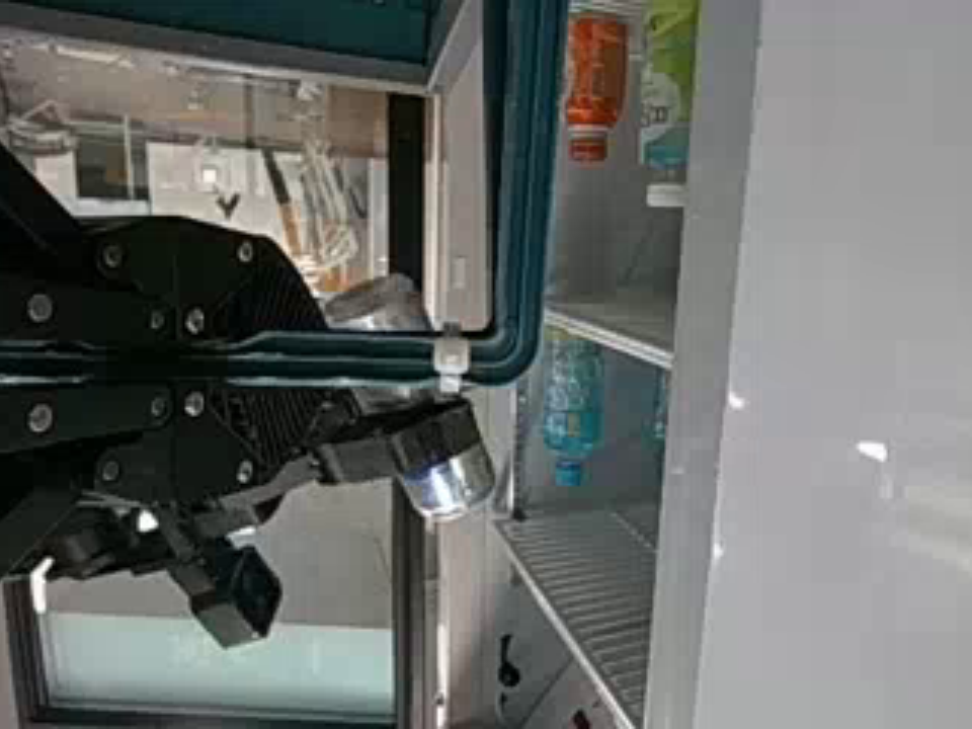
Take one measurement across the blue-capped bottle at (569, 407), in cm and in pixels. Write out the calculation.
Physical span ≈ 6.0 cm
Edges: (544, 406), (599, 409)
Span in pixels = √((599 - 544)² + (409 - 406)²) = 55 px
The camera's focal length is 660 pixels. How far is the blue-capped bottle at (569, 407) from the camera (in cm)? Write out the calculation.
Distance = focal length × physical span / span in pixels = 660 × 6.0 / 55 = 72.0 cm
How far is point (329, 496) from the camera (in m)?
0.864
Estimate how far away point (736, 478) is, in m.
0.296
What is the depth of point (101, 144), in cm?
78.3
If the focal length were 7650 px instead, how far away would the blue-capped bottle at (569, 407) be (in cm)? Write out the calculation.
Distance = focal length × physical span / span in pixels = 7650 × 6.0 / 55 = 834.5 cm
